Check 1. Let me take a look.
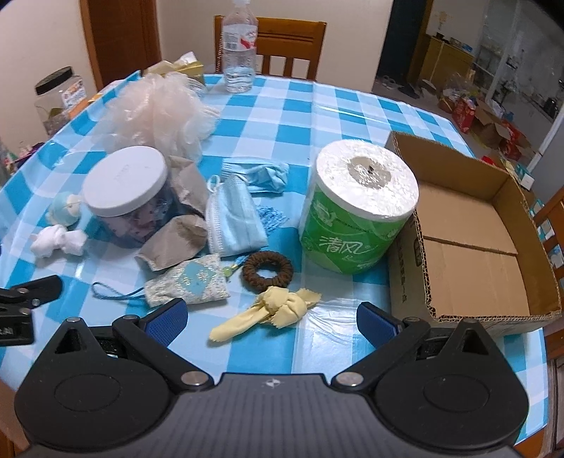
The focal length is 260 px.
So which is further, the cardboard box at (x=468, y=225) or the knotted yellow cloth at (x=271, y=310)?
cardboard box

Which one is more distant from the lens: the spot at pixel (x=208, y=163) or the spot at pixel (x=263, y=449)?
spot at pixel (x=208, y=163)

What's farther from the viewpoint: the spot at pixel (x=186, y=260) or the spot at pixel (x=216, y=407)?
spot at pixel (x=186, y=260)

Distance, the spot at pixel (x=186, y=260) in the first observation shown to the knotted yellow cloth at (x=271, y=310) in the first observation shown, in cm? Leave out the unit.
9.3

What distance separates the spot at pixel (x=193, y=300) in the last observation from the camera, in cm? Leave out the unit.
22.1

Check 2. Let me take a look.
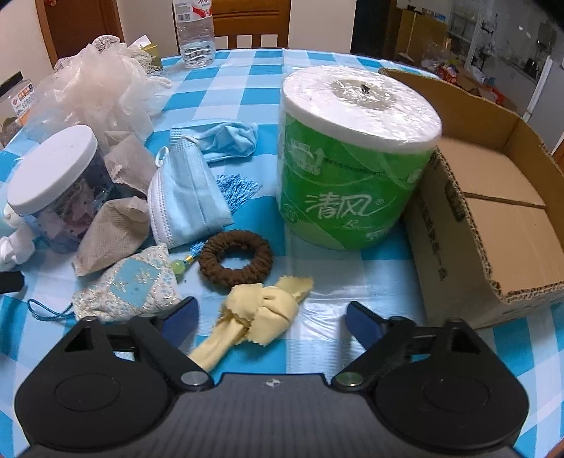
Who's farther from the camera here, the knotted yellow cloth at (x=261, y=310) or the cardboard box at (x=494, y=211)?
cardboard box

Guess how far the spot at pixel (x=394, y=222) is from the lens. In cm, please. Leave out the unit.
16.9

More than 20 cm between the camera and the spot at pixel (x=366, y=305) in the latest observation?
Nope.

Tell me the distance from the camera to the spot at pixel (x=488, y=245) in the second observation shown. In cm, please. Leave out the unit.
17.2

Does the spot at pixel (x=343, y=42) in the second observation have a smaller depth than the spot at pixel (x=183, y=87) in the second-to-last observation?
Nope.

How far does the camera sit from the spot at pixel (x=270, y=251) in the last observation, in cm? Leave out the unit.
16.8

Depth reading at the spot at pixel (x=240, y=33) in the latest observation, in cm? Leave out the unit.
64.6

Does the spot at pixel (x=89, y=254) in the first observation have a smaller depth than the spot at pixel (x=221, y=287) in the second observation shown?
Nope.

